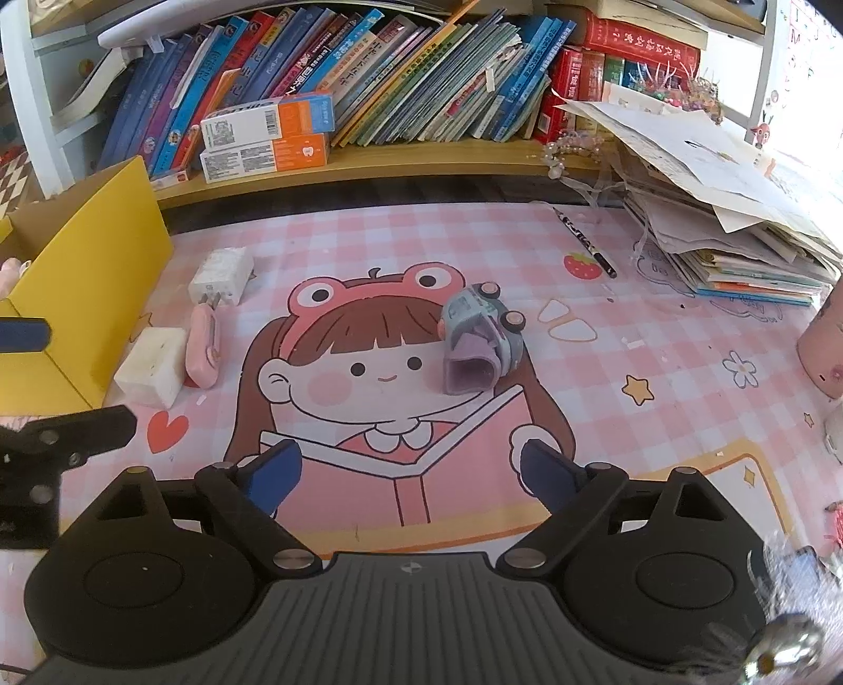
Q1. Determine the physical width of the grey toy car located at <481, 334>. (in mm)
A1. about 45mm

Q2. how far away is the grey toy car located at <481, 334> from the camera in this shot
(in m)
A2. about 0.225m

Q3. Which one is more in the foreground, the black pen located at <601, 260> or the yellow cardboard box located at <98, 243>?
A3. the yellow cardboard box

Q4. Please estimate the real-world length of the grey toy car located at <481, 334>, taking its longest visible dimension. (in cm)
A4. about 6.7cm

